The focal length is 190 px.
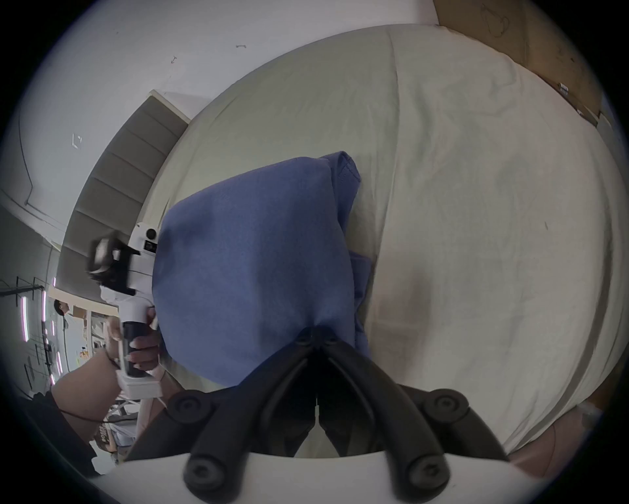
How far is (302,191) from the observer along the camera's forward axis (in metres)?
0.094

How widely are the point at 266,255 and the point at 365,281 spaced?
60 mm

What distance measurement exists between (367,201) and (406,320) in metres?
0.083

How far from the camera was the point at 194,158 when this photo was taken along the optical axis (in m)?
0.343

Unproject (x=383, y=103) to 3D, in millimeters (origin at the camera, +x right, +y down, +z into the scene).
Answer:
(76, -162, 150)

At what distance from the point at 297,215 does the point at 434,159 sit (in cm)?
11.5

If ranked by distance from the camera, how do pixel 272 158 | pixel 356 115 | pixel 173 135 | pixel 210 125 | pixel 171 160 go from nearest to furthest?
pixel 356 115 → pixel 272 158 → pixel 210 125 → pixel 171 160 → pixel 173 135

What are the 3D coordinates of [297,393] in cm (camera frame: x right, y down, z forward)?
(-0.8, 6.5, 7.0)

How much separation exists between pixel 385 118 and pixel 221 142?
0.300 meters

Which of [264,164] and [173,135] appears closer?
[264,164]

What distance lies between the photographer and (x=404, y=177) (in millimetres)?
119

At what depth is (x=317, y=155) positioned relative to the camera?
161 mm

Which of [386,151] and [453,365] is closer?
[453,365]

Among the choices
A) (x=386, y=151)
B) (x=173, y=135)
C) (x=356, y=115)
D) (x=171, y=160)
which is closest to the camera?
(x=386, y=151)

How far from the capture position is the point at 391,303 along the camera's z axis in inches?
3.96

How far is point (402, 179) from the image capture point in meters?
0.119

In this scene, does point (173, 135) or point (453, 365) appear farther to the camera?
point (173, 135)

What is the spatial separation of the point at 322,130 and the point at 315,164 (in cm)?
11.1

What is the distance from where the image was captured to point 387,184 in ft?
0.403

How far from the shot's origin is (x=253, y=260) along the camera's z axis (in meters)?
0.095

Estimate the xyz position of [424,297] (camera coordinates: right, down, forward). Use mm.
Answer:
(63, 26, 93)

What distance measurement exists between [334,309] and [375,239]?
2.08 inches

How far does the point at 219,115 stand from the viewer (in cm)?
41.8
